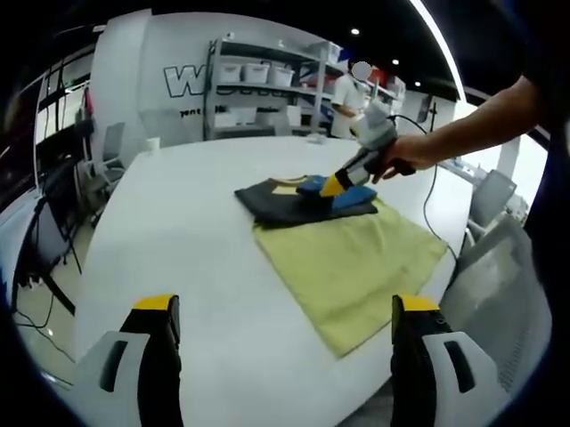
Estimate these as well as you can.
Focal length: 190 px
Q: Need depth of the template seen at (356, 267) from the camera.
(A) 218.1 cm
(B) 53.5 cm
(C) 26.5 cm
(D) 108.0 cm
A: (C)
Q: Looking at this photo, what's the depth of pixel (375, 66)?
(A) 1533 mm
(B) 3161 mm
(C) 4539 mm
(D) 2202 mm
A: (B)
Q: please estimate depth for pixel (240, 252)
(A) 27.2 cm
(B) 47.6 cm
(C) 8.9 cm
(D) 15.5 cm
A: (A)
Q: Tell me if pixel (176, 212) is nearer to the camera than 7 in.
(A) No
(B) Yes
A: (A)
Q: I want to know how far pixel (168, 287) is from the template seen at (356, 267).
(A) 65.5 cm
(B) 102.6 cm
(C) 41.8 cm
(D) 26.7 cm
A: (D)
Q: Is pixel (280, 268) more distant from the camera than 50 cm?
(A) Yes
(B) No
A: (B)
